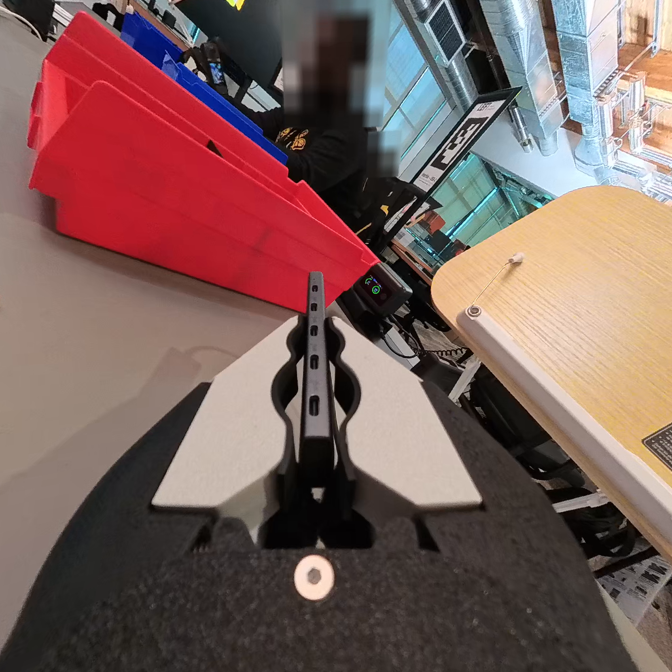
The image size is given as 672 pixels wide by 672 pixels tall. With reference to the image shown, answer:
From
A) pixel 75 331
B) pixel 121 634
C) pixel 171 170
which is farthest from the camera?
pixel 171 170

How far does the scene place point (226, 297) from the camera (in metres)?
0.306

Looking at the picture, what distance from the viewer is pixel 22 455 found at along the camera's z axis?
11.5 cm

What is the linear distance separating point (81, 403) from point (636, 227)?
1.532 ft

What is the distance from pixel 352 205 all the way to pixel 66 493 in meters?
1.349

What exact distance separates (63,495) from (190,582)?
109 millimetres

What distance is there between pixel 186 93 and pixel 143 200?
0.696 ft

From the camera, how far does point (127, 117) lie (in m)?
0.185

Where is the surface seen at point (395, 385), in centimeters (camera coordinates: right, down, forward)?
(1.7, 1.5, 9.4)

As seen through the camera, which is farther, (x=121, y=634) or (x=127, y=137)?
(x=127, y=137)

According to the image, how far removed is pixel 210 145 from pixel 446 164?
78.1 centimetres

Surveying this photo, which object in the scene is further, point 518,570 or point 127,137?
point 127,137

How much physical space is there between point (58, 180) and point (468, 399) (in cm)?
168.7

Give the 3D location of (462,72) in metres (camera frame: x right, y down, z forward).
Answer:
(1.788, -3.762, 5.010)

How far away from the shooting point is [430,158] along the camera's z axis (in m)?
1.098

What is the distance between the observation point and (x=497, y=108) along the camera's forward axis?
0.885m

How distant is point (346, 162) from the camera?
1116 mm

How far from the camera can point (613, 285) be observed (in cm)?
31.0

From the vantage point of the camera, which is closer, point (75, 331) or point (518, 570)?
point (518, 570)

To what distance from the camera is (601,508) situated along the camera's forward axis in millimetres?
1586

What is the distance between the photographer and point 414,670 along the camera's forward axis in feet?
0.129

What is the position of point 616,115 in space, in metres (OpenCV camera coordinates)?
(3.075, -2.423, 3.923)

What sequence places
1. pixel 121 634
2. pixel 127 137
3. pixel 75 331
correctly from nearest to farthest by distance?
pixel 121 634 → pixel 75 331 → pixel 127 137
